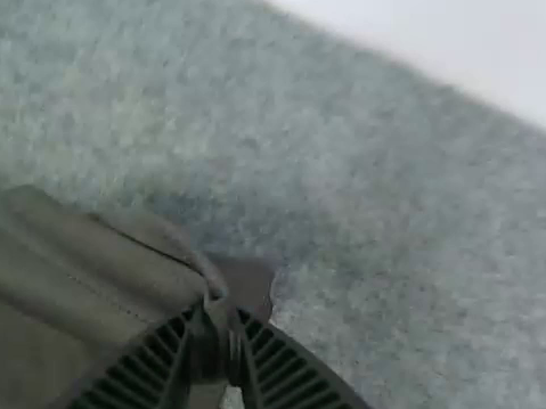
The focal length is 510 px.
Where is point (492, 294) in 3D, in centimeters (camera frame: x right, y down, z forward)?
(14.1, 5.8, 33.3)

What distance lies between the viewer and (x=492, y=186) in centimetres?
35.3

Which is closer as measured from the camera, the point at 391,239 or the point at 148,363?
the point at 148,363

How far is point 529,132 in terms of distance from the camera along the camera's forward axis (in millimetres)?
373

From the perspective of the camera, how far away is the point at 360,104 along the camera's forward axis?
0.340 metres

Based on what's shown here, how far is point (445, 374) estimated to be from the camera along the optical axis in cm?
31.0

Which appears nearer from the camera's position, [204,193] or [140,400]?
[140,400]

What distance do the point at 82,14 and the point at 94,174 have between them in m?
0.097

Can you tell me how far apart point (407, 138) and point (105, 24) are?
0.200 meters

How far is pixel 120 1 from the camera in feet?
1.018

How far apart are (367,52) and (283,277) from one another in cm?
16.3

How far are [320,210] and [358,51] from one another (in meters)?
0.114

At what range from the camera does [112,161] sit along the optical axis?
28.5 cm

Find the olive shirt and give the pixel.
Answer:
(6,301)

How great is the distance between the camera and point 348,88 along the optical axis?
34.0 cm

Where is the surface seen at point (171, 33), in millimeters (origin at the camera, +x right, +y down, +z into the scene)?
(-61, -103, 315)

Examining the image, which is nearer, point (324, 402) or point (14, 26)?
point (324, 402)

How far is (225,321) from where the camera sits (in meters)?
0.130
